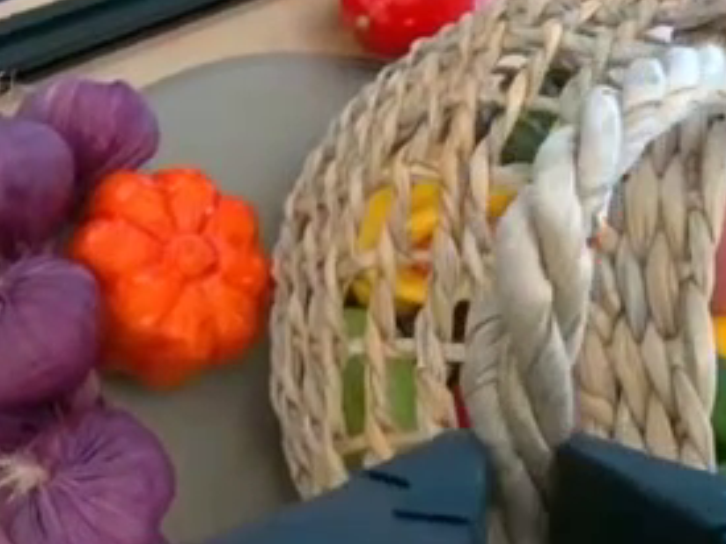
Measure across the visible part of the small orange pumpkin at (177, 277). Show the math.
Physical size ≈ 7.2 cm
Edges: (144, 172), (207, 368)
Size in pixels = √((207 − 144)² + (368 − 172)²) = 206 px
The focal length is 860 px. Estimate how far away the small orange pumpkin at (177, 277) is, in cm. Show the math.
Distance from the camera = focal length × physical size ÷ size in pixels = 860 × 7.2 ÷ 206 = 30.1 cm
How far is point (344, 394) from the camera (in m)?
0.265
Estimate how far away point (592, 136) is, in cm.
11.4
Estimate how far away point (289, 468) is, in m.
0.340
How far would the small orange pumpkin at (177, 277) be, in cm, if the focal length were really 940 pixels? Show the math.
Distance from the camera = focal length × physical size ÷ size in pixels = 940 × 7.2 ÷ 206 = 32.9 cm
